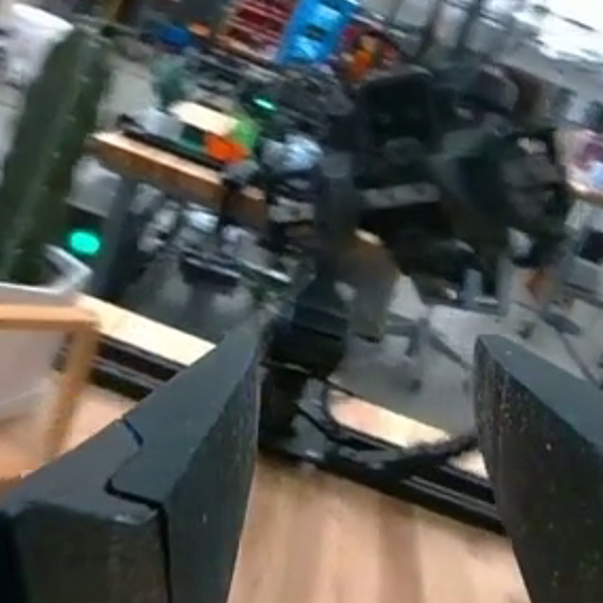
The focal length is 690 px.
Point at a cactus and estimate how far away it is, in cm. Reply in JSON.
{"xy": [62, 102], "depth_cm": 56.9}
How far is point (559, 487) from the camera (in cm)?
7.6
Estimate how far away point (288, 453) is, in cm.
72.8
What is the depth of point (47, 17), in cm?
527.1
